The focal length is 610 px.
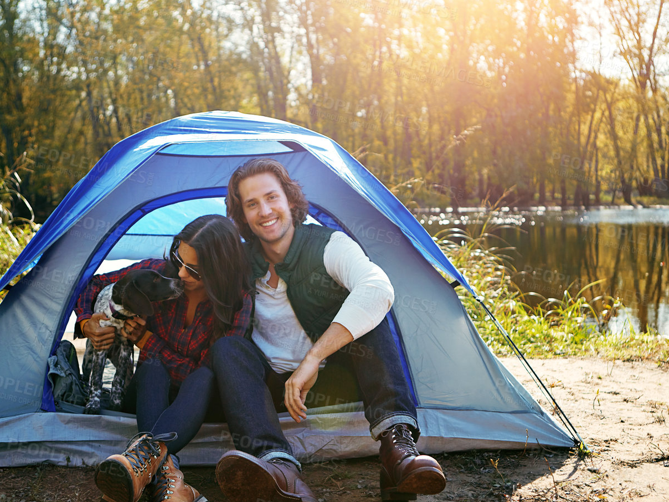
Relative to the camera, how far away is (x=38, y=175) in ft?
53.3

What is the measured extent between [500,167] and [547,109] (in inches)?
84.5

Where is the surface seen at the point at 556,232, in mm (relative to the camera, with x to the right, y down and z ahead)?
(4677, -383, 12690)

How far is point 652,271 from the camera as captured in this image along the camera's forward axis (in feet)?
27.5

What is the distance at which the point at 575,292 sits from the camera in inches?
279

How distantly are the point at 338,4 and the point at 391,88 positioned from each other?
333 cm

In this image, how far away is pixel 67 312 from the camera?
258 cm

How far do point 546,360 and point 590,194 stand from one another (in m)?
24.8

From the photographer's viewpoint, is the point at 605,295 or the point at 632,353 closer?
the point at 632,353

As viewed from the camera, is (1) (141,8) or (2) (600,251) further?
(1) (141,8)

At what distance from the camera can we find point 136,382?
7.40ft

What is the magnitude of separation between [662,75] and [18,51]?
18.1 meters

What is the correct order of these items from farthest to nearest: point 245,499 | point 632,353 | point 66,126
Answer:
point 66,126 > point 632,353 > point 245,499

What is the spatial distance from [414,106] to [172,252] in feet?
54.3

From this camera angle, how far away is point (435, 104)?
59.1ft

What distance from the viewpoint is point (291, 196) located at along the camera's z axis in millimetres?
2489

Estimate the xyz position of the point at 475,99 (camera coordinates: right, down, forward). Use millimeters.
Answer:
(4212, -4511, 17862)

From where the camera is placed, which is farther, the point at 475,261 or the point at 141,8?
the point at 141,8

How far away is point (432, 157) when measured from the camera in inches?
700

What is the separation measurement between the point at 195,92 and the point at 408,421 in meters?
16.7

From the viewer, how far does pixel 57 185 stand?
55.1ft

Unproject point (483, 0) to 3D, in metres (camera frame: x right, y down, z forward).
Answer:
(4.11, -6.93, 16.51)

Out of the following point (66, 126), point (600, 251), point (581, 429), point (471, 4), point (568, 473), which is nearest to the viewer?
point (568, 473)
